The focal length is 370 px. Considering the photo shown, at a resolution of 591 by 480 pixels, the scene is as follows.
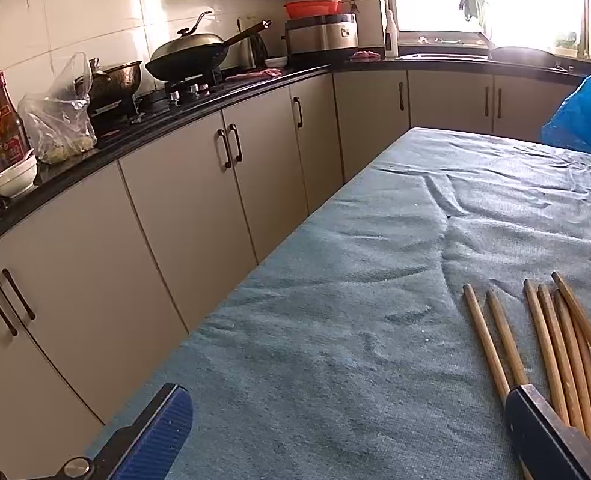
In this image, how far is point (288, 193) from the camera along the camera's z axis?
58.31 inches

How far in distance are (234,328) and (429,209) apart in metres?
0.238

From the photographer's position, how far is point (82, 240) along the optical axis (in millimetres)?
750

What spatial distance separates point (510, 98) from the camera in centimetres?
124.7

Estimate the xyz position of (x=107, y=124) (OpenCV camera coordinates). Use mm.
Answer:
(-585, -365, 998)

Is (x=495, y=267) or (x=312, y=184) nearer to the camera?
(x=495, y=267)

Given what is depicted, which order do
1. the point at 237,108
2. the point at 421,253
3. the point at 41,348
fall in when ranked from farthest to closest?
the point at 237,108 → the point at 41,348 → the point at 421,253

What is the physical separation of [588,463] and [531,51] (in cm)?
174.8

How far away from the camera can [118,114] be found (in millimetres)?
1020

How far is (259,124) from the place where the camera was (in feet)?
4.099

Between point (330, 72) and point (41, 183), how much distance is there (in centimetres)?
134.1

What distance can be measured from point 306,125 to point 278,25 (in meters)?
0.957

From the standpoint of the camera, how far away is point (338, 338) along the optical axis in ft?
0.792

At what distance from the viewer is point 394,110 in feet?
5.110

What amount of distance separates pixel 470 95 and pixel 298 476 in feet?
5.125

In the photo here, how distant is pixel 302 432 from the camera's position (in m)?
0.184

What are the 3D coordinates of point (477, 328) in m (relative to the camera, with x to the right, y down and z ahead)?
(0.121, 0.059, 0.221)

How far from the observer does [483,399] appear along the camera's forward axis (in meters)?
0.178

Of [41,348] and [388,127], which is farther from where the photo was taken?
[388,127]

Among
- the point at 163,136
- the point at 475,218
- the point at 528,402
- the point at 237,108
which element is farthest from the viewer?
the point at 237,108

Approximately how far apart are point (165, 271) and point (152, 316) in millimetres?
130

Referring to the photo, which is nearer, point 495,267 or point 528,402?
point 528,402

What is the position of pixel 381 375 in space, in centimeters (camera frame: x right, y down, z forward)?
(5.1, 8.2, 20.8)
